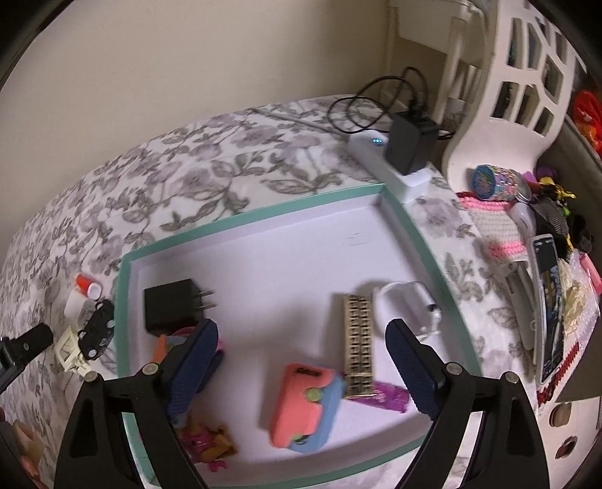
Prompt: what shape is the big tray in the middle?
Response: it's a rectangle with rounded corners.

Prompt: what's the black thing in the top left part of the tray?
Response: it's a black plug-in power adapter with metal prongs.

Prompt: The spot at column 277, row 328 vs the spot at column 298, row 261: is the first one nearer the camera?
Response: yep

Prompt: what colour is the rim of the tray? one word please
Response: green

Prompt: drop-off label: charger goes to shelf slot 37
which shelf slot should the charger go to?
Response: it should go to shelf slot 37.

